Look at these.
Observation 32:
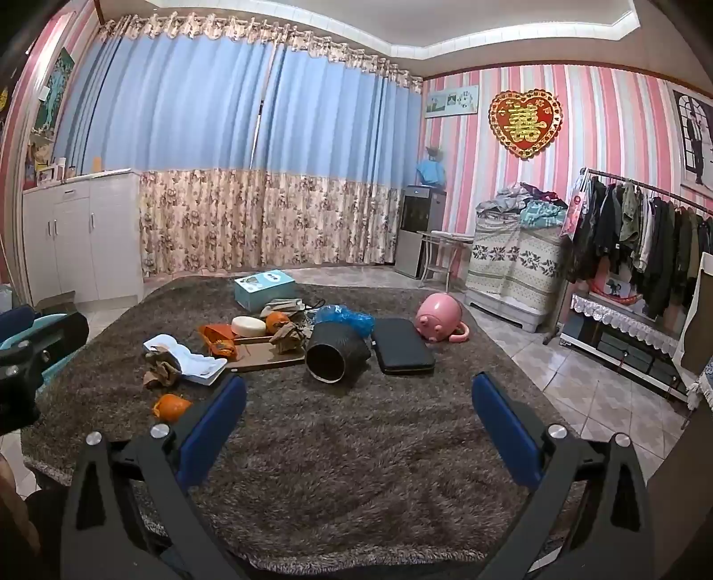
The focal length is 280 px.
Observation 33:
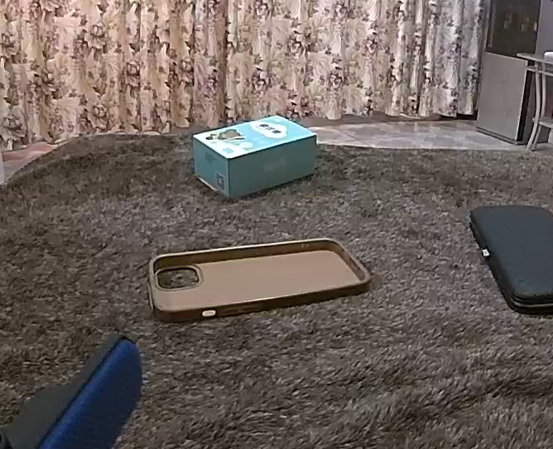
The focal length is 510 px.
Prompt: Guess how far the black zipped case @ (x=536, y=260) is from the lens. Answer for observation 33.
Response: Around 0.35 meters.

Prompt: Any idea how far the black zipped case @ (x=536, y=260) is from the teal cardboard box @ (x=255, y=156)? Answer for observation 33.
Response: Roughly 0.27 meters in a straight line.

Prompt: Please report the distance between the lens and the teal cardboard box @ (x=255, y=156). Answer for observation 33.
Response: Looks like 0.49 meters.

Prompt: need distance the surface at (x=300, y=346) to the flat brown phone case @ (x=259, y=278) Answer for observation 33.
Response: ~0.08 meters

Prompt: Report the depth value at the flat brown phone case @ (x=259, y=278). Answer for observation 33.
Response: It's 0.37 meters away.

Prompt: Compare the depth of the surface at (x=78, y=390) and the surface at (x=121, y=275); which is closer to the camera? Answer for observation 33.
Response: The surface at (x=78, y=390) is in front.

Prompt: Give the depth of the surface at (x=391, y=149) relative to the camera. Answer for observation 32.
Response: 2.87 meters.

